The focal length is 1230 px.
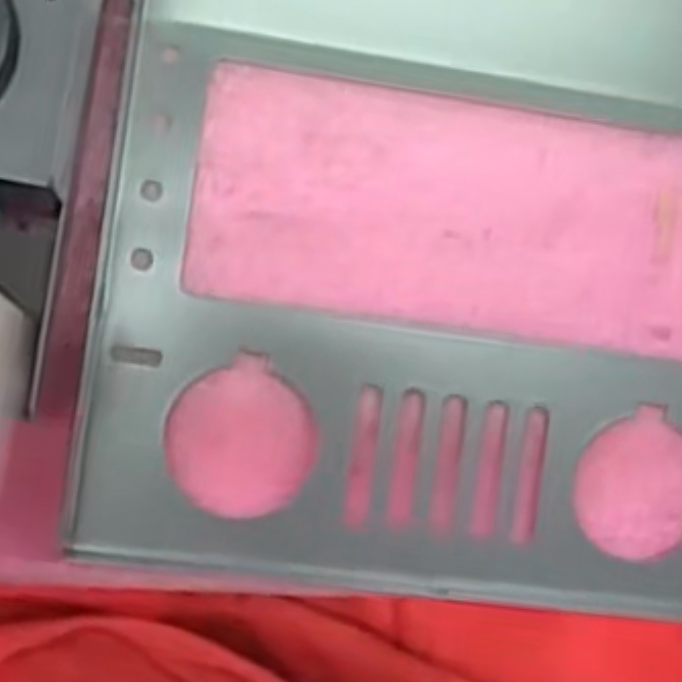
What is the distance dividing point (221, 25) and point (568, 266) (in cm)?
8.8

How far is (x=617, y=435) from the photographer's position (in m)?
0.262

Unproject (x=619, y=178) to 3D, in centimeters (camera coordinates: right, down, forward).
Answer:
(6.0, -3.5, 26.3)

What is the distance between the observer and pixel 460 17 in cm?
25.8

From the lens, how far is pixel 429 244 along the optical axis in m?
0.258

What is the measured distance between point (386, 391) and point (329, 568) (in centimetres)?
3.9

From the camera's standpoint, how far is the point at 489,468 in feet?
0.850

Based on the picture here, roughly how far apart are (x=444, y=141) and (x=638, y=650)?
0.260 m

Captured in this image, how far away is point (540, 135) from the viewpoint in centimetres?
26.2

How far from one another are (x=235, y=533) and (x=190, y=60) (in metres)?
0.098

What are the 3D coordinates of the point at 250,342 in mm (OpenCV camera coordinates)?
(-19, 0, 254)

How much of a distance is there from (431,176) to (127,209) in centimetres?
6.3

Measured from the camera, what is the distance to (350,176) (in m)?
0.256

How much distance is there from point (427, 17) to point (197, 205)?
62 millimetres

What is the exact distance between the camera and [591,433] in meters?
0.260

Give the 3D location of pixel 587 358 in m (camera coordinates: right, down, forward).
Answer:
(0.053, 0.004, 0.260)

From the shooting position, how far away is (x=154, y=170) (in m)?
0.252

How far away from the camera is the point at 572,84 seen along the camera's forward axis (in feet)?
0.859
